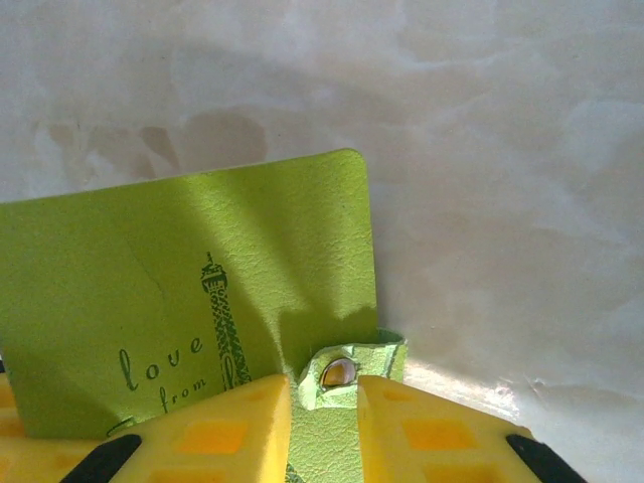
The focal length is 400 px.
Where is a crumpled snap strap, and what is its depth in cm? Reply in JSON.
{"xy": [347, 371], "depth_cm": 9.7}
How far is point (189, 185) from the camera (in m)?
0.083
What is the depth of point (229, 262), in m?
0.087
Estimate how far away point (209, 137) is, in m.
0.109
